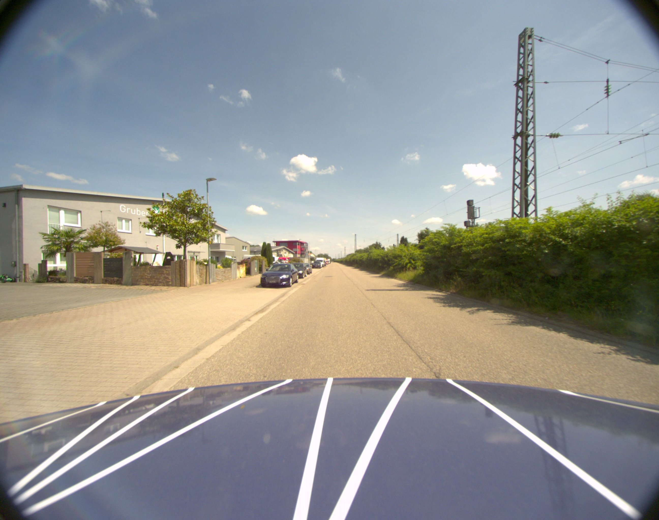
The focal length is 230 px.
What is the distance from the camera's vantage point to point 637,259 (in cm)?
416

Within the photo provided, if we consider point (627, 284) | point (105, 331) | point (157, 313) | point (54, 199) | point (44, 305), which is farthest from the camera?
point (54, 199)

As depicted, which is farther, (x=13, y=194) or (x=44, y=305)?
(x=13, y=194)

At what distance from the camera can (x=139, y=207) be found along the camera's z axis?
21.8 meters

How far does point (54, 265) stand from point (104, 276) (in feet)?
22.1

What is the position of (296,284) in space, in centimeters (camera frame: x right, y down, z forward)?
(-249, 159, 1688)

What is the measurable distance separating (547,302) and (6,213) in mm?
28198

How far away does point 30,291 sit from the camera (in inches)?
445

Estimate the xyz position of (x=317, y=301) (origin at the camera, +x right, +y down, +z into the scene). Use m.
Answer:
(-0.56, 1.62, 9.63)

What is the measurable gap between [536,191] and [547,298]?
6188mm

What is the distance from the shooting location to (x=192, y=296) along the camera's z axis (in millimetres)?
10324

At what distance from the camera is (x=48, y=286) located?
13.5 metres

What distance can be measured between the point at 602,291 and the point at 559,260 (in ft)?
3.99

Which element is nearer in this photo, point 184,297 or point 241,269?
point 184,297

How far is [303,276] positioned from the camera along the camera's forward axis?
2114cm

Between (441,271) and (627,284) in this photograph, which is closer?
(627,284)

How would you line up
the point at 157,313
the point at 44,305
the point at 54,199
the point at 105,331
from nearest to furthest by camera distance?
the point at 105,331 < the point at 157,313 < the point at 44,305 < the point at 54,199

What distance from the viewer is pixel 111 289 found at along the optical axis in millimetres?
12360

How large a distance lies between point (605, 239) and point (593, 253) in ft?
1.28

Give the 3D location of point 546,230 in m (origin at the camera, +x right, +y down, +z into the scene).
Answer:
(5.49, -0.81, 5.89)

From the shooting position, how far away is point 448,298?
9.15 metres

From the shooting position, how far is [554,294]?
19.6 feet

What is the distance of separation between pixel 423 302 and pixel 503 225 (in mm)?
3667
